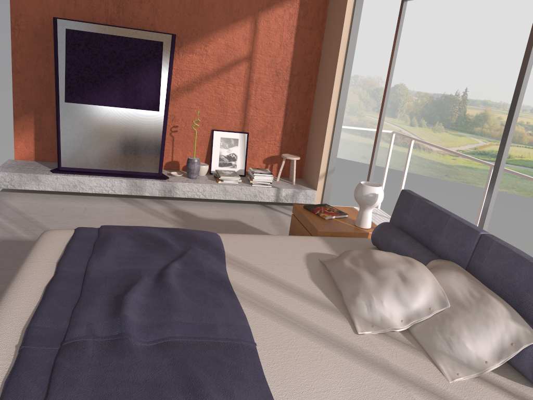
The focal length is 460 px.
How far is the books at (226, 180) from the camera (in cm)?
558.2
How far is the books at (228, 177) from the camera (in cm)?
556.7
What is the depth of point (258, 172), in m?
5.62
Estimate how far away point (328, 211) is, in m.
3.79
